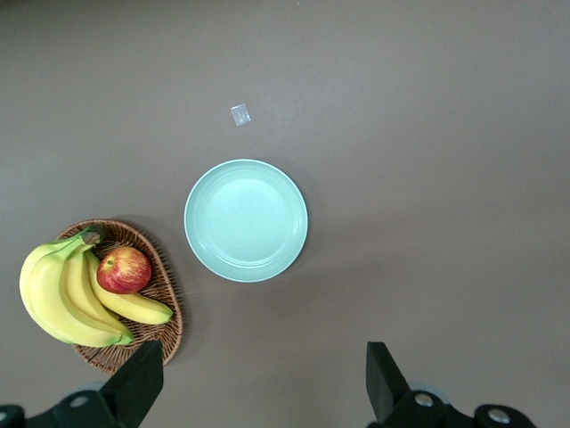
Q1. Quick check: how far is point 61,265 from point 245,101? (Unit: cm) Round it. Number only.
A1. 37

Q2. what is distance of point 61,265 to the camera
(Unit: cm) Round it. Number only.
A2. 50

Q3. Point 131,177 is how far from the camera? (Unit: cm) Round it. Number only.
A3. 57

Q4. I want to know how far point 313,76 is from point 131,177. (Unit: cm) Round it. Number only.
A4. 34

Q5. Compute the depth of point 164,78 in camera coordinates. (Unit: cm) Round it. Number only.
A5. 54

Q6. Point 460,81 is how far from the camera? (Unit: cm) Round it. Number only.
A6. 52

